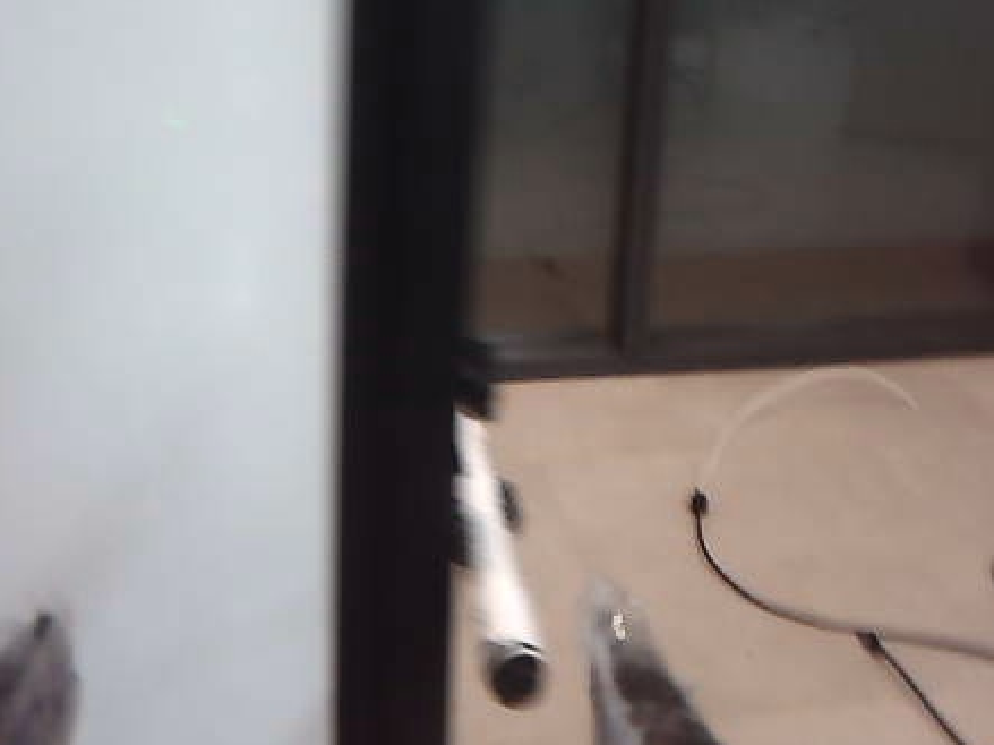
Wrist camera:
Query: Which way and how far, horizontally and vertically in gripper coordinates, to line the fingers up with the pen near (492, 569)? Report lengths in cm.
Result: 2.5 right, then 15.9 down
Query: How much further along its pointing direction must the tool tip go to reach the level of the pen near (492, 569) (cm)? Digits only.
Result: 14.0
